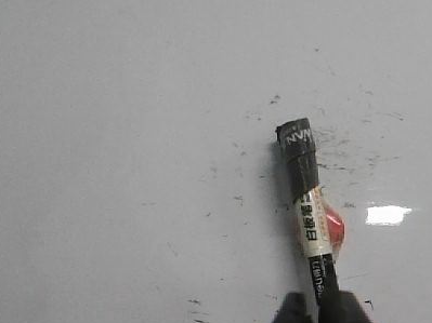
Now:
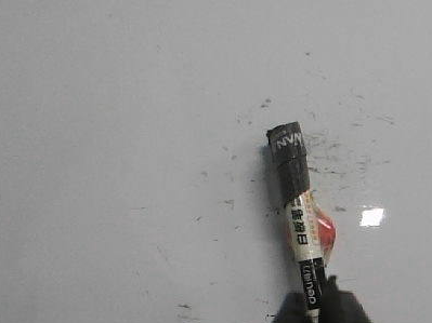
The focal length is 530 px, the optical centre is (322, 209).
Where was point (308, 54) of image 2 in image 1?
[317, 51]
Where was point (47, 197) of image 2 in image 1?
[56, 192]
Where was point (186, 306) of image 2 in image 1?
[196, 301]
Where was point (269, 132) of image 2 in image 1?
[278, 128]
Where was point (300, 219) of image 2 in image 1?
[309, 215]
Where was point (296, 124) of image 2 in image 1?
[305, 120]
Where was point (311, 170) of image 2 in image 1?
[320, 166]
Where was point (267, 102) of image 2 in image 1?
[277, 98]
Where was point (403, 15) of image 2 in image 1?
[412, 12]
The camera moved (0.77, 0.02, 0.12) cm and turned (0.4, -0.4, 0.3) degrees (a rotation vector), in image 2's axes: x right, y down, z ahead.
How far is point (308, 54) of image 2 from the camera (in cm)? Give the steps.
In image 1: (317, 51)
Lens distortion: small
With the camera's turn undone = (317, 51) rotated by (-0.4, 0.4, -0.3) degrees = (320, 55)
Shift in x = 320 − 308 = 12 px
Pixels from centre = 320 − 322 = -2 px
Depth = (focal length × move right − pixels from centre × move ahead) ÷ shift = (530 × 0.77 − (-2) × 0.12) ÷ 12 = (408.1 − (-0.24)) ÷ 12 = 408.34 ÷ 12 = 34.0 cm
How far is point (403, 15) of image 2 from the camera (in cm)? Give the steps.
In image 1: (412, 12)
Lens distortion: small
With the camera's turn undone = (412, 12) rotated by (-0.4, 0.4, -0.3) degrees = (415, 15)
Shift in x = 415 − 403 = 12 px
Pixels from centre = 415 − 322 = 93 px
Depth = (focal length × move right − pixels from centre × move ahead) ÷ shift = (530 × 0.77 − 93 × 0.12) ÷ 12 = (408.1 − 11.16) ÷ 12 = 396.94 ÷ 12 = 33.1 cm
